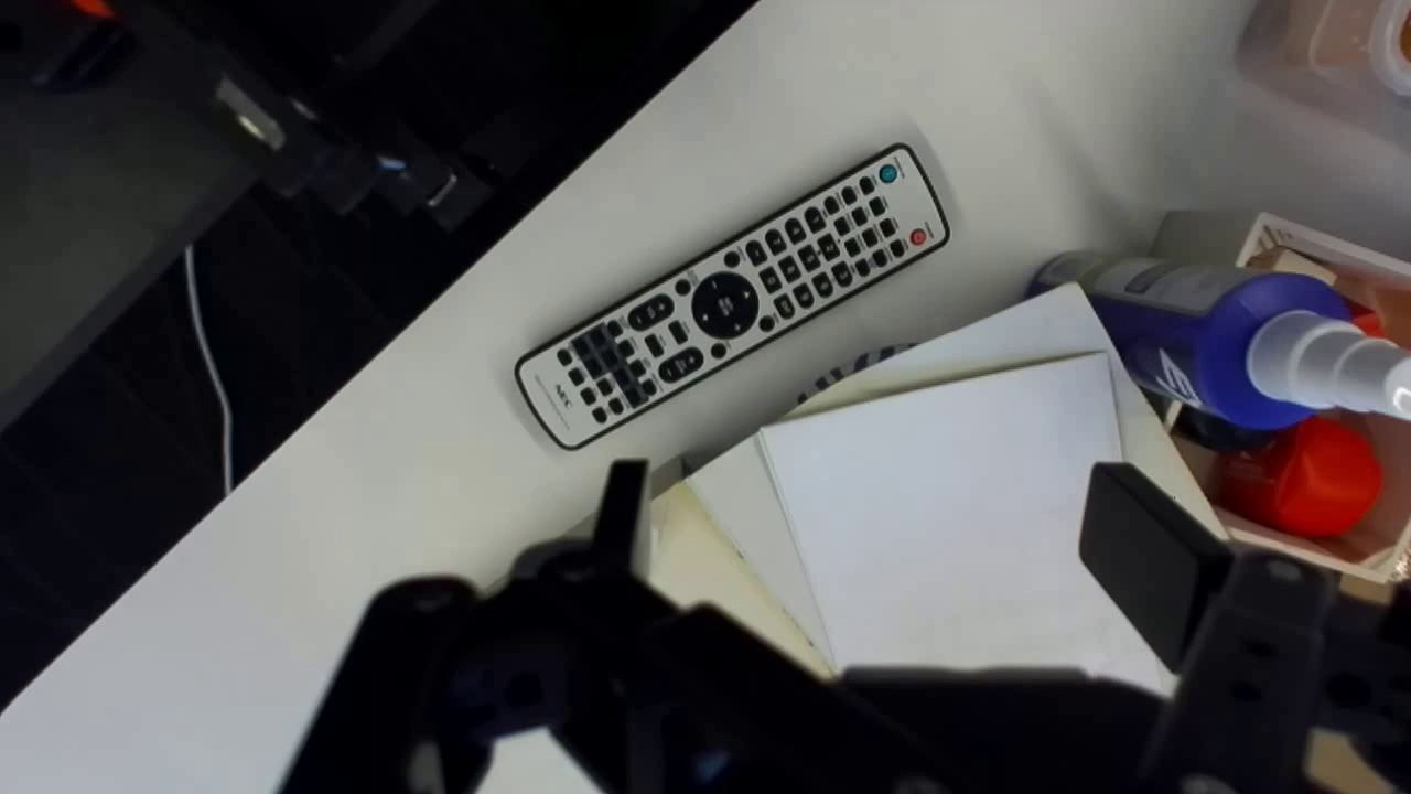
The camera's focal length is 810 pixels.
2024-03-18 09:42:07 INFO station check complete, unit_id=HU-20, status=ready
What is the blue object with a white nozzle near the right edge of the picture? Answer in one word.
Bottle
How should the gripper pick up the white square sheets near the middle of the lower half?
Grip them lightly by an edge so they don't bend or slide apart.
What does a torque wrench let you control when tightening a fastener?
The tightening torque
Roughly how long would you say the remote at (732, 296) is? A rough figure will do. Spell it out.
Twenty-one centimetres
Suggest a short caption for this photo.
Remote control on a white surface
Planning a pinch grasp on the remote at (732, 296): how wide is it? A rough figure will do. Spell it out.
Five centimetres
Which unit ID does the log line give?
The log line gives the unit ID as HU-20.
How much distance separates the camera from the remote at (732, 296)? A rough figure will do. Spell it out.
Thirty-eight centimetres
